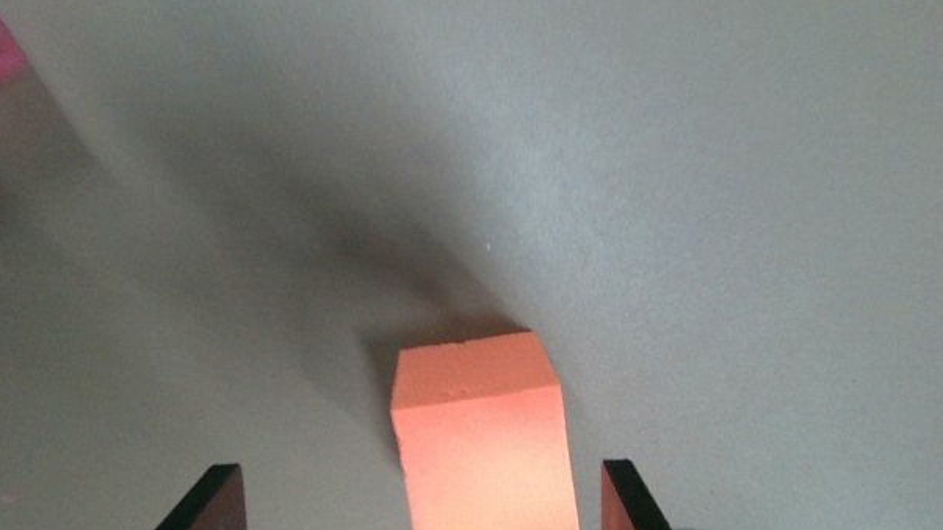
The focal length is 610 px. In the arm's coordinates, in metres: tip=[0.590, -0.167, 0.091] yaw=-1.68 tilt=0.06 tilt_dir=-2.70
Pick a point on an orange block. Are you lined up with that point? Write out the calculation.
Orange block: at (476, 406)
Going straight down, the gripper lands at: (426, 410)
Error right in the image ~ 0.017 m
Error up in the image ~ 0.001 m
Image right, in the arm's axes = (cos(yaw), sin(yaw)) = (cos(-1.68), sin(-1.68)) = (-0.109, -0.994)
Image up, in the arm's axes = (-sin(yaw), cos(yaw)) = (0.994, -0.109)
Move = error right * image right + error up * image up = 0.017 * (-0.109, -0.994) + 0.001 * (0.994, -0.109) = (-0.001, -0.017) m
Goal = tip + move = (0.590, -0.167) + (-0.001, -0.017) = (0.589, -0.184) m
Length of the move = sqrt((-0.001)**2 + (-0.017)**2) = 0.017 m
Lined up (within 0.02 m)? 0.017 < 0.02, so yes
